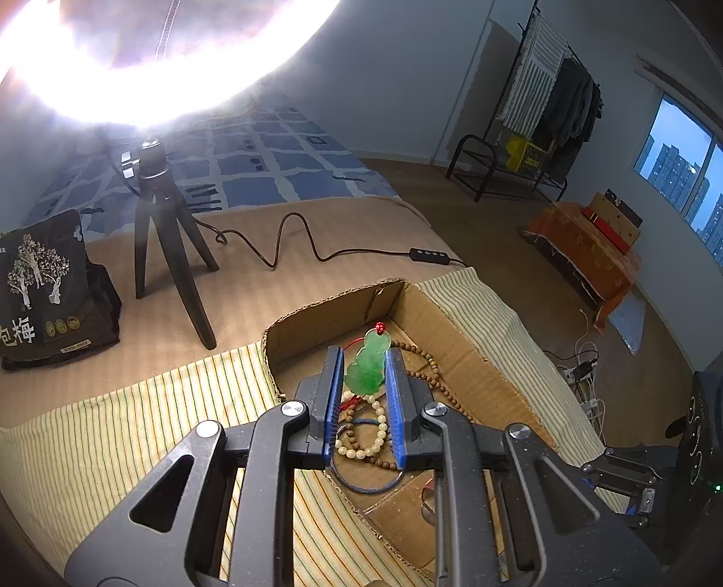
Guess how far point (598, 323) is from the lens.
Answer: 1.048 m
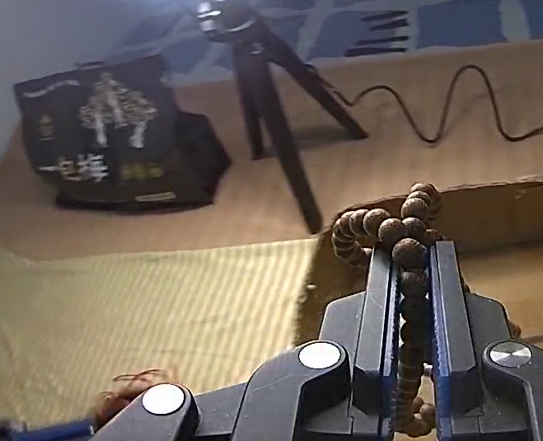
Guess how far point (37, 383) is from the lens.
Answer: 0.430 m
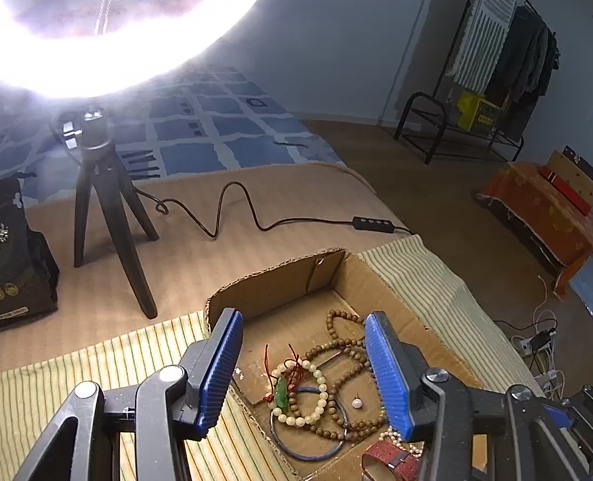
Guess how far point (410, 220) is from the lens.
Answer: 1.166 m
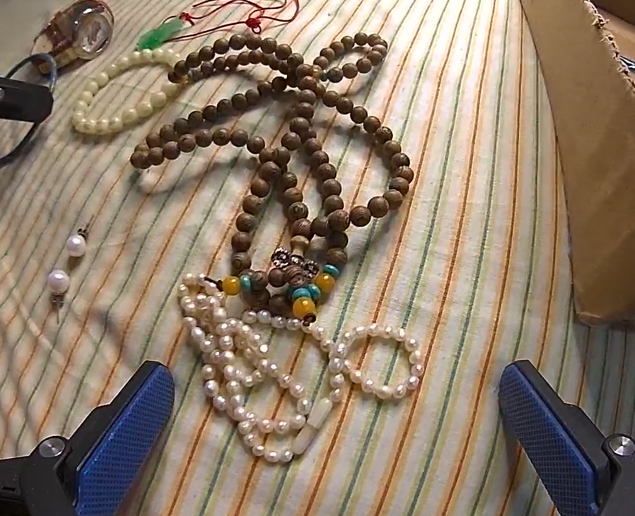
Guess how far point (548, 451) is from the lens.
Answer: 0.073 m
